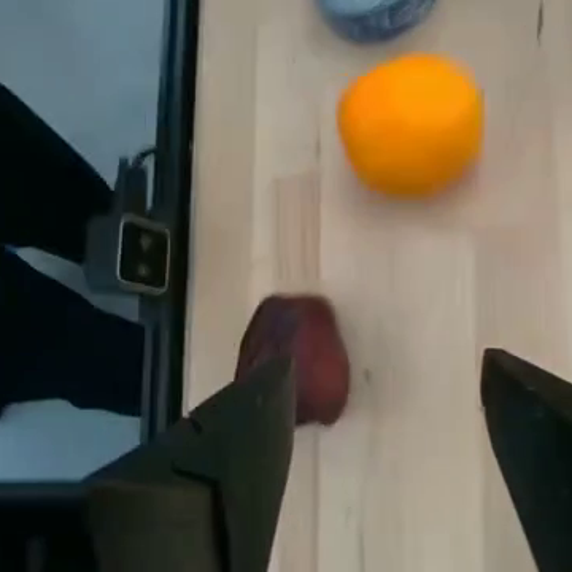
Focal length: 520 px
If a grasp were aimed at the exact centre of this view, on which side of the gripper would the orange at (409,110) be, left or right?
Right
A guess about which side of the orange at (409,110) the dark red fruit at (293,324) is on turned out correct. Which side was guessed, left or right?
Left
